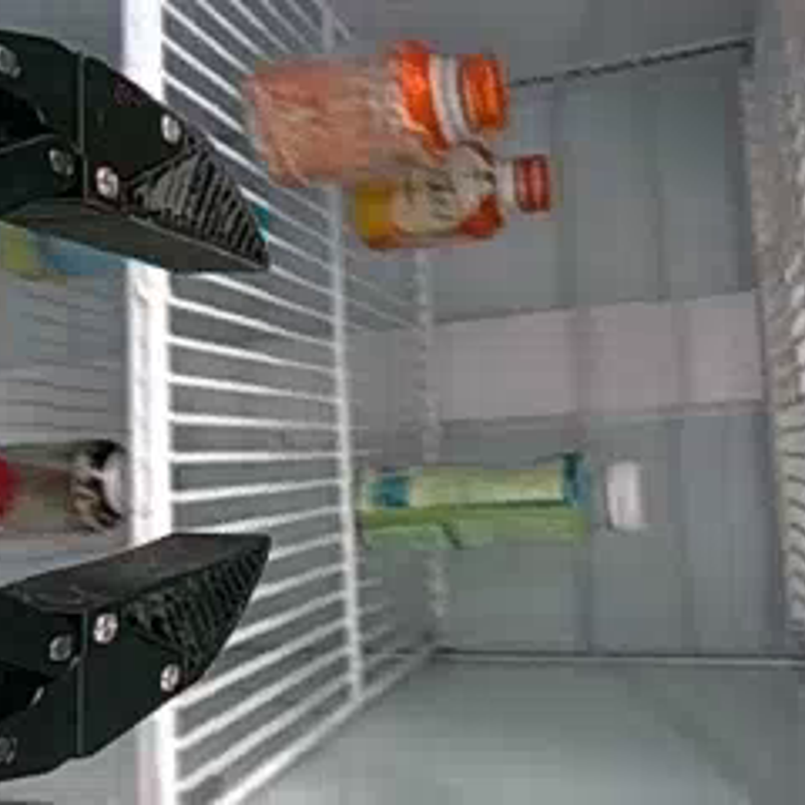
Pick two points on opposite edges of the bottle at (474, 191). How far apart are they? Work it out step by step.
True size ≈ 12.9 cm
Edges: (355, 208), (547, 181)
Size in the image = √((547 − 355)² + (208 − 181)²) = 194 px
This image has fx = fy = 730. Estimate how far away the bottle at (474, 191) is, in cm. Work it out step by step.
Depth = focal length × true size / size in the image = 730 × 12.9 / 194 = 48.5 cm
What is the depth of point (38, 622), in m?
0.110
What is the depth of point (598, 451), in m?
0.601
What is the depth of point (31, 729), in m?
0.107
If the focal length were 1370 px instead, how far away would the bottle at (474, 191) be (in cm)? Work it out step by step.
Depth = focal length × true size / size in the image = 1370 × 12.9 / 194 = 91.1 cm
